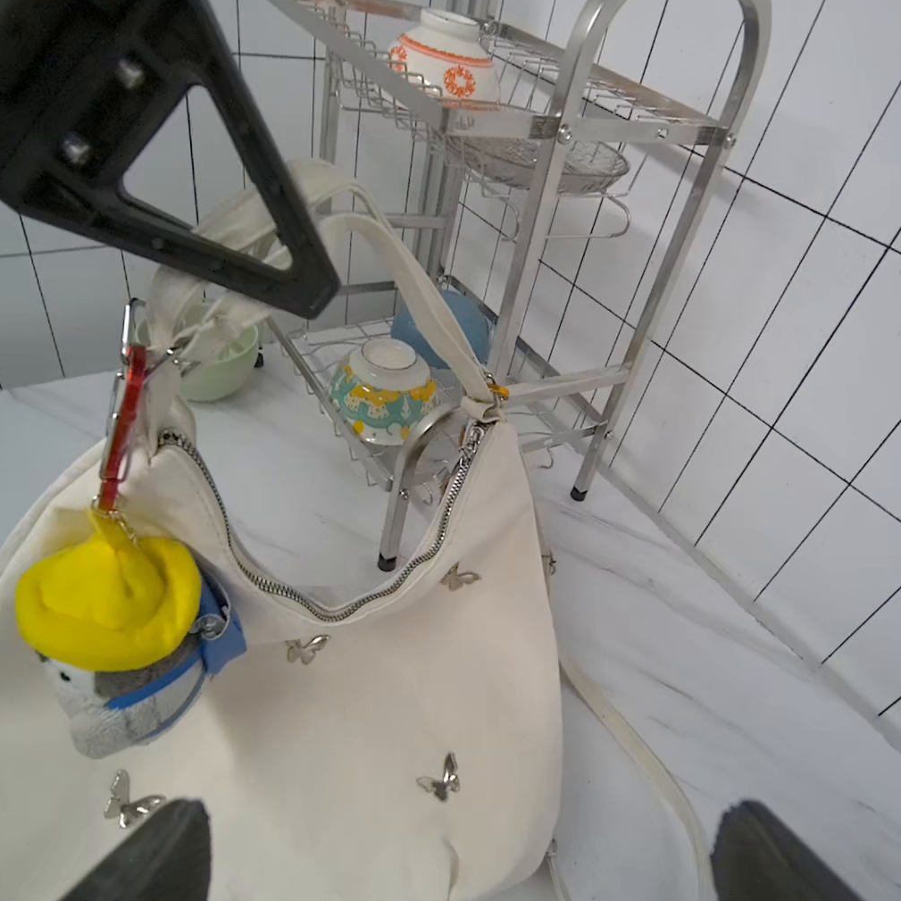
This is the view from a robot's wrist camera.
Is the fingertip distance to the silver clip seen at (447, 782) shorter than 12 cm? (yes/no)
no
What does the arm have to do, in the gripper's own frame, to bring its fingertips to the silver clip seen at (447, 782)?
left: 1.2 cm, down: 22.2 cm, forward: 18.9 cm
